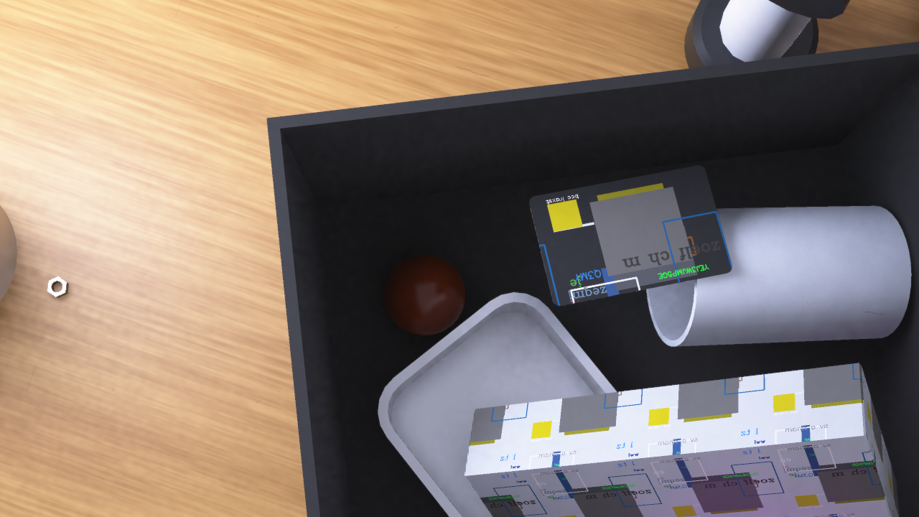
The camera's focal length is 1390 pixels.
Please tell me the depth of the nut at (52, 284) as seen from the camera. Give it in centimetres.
75.5 cm

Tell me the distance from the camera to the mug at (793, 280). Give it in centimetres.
65.4 cm

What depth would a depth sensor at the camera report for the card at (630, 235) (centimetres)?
64.5 cm

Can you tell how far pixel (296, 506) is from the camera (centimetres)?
73.9 cm

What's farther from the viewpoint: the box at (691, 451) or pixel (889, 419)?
Pixel (889, 419)

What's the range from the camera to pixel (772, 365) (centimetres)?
74.9 cm

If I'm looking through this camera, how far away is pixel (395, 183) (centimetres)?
72.9 cm

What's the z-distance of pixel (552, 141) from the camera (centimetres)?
68.0 cm

